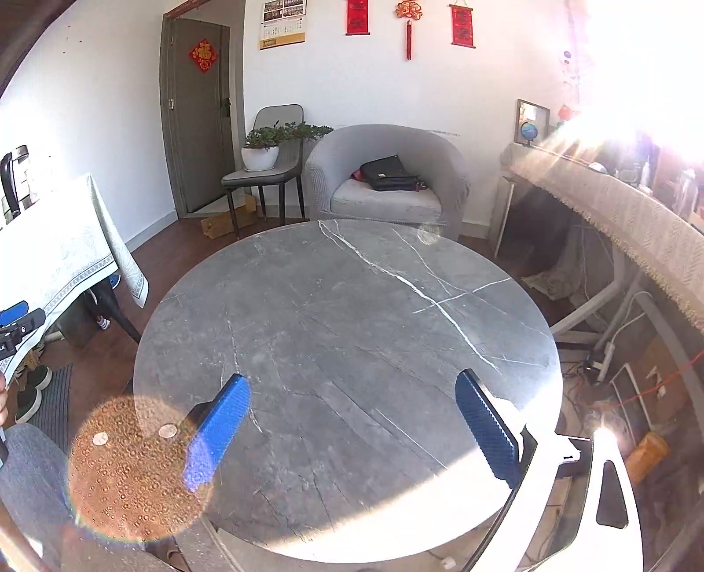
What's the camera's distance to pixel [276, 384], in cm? 21.1 centimetres
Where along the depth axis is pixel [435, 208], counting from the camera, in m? 1.064 metres
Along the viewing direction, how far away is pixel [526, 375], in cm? 21.0 centimetres
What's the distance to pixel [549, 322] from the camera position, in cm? 101.5 centimetres
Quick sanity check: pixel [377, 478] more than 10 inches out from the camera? no
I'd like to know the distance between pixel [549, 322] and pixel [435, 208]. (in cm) 76.0 centimetres
